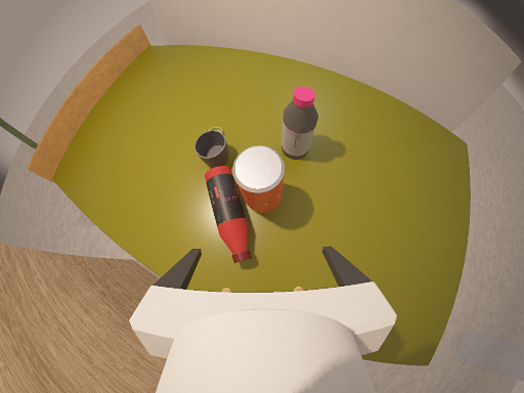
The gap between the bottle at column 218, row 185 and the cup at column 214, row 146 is 1.8 cm.
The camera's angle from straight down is 17°.
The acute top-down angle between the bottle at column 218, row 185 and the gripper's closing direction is 73°.
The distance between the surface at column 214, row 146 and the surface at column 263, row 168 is 18.6 cm.
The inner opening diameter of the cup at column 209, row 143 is 5.4 cm.
